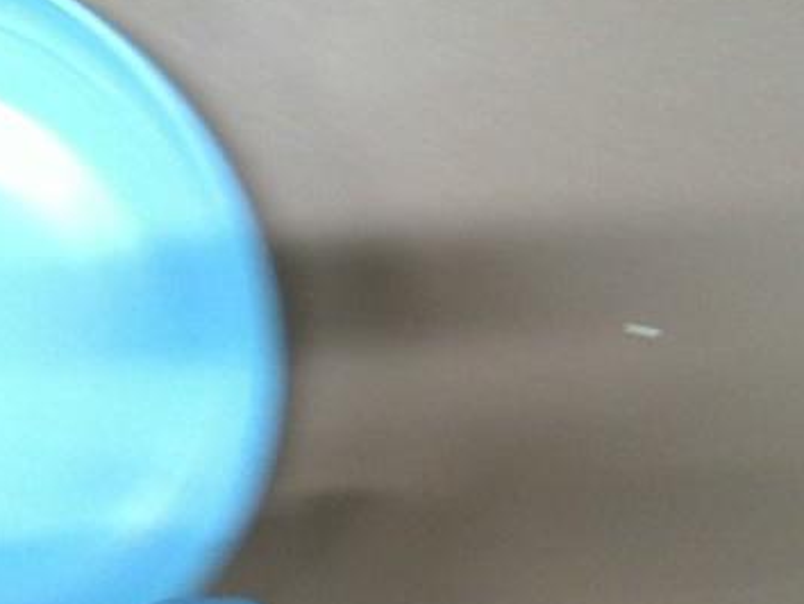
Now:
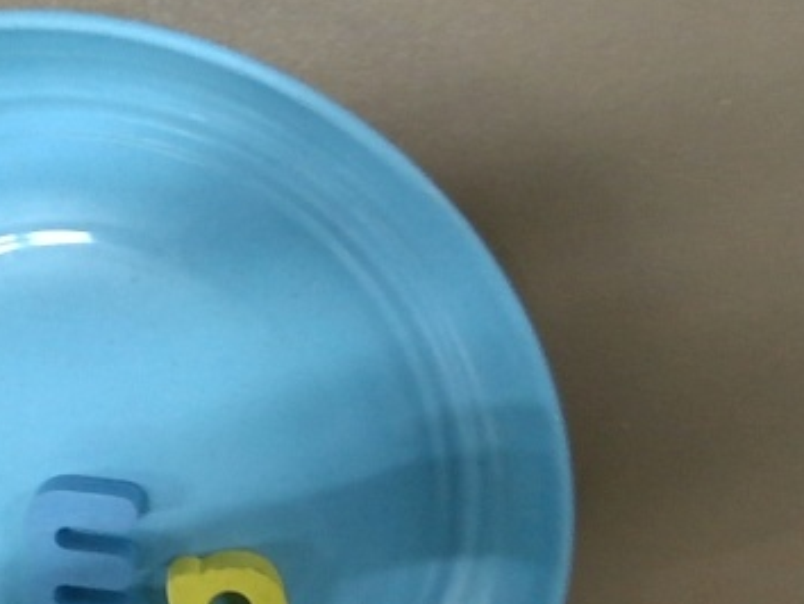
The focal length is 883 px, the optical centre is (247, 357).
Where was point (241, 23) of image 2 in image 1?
out of view
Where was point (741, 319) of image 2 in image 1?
[465, 304]
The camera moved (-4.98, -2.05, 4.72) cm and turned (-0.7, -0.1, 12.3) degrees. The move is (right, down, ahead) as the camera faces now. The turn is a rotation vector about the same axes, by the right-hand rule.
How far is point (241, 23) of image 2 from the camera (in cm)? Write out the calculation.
Match in image 1: out of view, so can't triangulate
Depth by eye ≈ 16.7 cm
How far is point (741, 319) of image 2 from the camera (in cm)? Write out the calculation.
Match in image 1: (465, 304)
Lens distortion: small
With the camera's turn undone = (465, 304) rotated by (0.7, 0.1, -12.3) degrees = (449, 248)
Parallax in x = 449 − 741 = -292 px
Pixels from centre = 449 − 247 = 202 px
Depth = (focal length × move right − pixels from centre × move ahead) / parallax = (883 × (-4.98) − 202 × 4.72) / (-292) = (-4397.34 − 953.44) / (-292) = -5350.78 / (-292) = 18.3 cm
